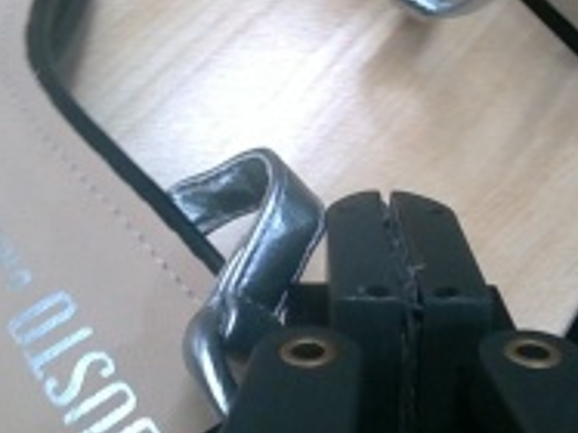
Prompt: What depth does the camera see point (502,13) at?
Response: 18.8 cm

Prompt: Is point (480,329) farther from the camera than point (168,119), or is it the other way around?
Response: point (168,119)

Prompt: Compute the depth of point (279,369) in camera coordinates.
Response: 7.5 cm

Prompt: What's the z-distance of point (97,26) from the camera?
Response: 16.9 cm

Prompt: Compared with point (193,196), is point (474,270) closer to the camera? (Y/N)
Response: Y

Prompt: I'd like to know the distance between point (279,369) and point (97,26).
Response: 12.2 cm

